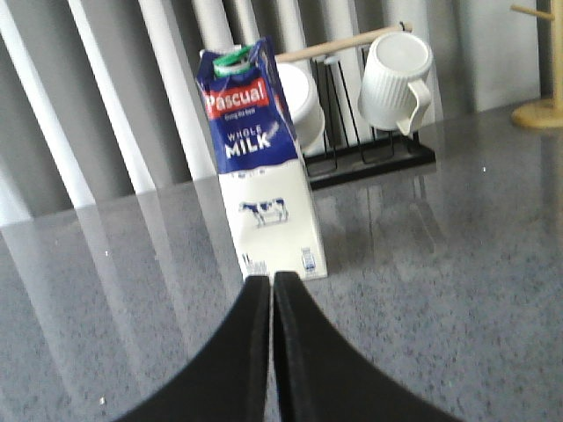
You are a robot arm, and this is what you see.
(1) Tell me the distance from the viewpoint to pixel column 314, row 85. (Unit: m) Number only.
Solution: 0.516
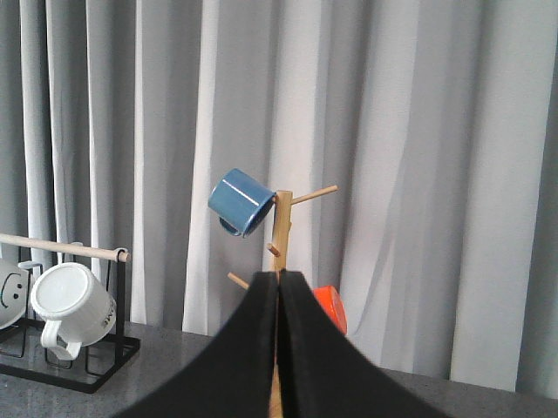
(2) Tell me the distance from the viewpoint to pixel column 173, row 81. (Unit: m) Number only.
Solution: 0.728
